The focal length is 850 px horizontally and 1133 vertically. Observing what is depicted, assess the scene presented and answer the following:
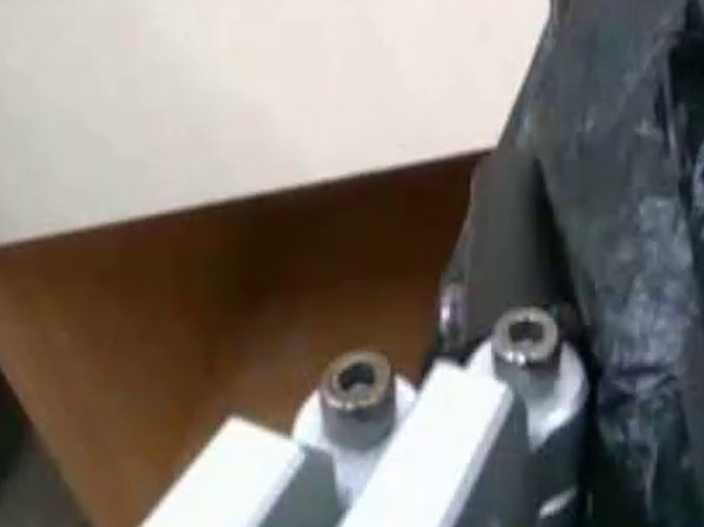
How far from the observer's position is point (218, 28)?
0.388 m

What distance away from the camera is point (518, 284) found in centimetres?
10.4

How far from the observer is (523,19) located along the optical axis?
1.143ft

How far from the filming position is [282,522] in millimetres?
84

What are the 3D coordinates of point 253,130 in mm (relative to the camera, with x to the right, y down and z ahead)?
(-45, -49, 413)

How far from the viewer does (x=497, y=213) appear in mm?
112

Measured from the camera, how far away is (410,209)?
755 millimetres

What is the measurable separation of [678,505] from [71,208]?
0.422 m

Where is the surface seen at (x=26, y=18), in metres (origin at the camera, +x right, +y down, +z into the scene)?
(-0.144, -0.086, 0.410)

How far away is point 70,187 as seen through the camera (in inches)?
18.16

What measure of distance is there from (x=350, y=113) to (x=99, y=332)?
0.905 feet

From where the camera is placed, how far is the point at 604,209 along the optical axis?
99 mm

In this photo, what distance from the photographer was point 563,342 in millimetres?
97

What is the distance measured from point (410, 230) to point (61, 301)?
28.3 centimetres

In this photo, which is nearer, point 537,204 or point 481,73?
point 537,204

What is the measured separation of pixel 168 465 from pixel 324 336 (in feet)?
0.432

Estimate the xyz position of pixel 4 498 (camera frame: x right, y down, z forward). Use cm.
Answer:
(-29.0, 14.7, 81.5)

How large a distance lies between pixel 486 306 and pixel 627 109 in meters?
0.026

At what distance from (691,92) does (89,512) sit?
0.554 metres

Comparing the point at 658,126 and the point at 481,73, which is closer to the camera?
the point at 658,126
